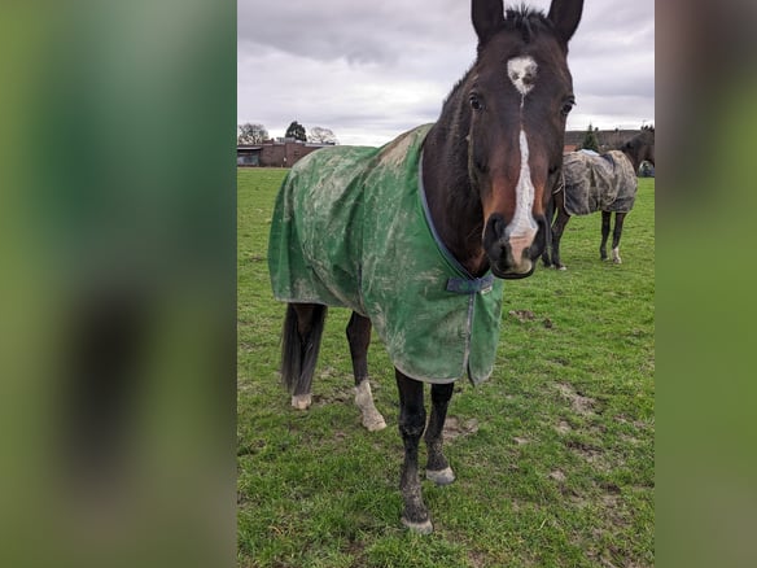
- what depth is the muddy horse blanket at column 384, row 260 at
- About 2.19m
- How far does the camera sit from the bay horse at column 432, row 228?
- About 2.11m
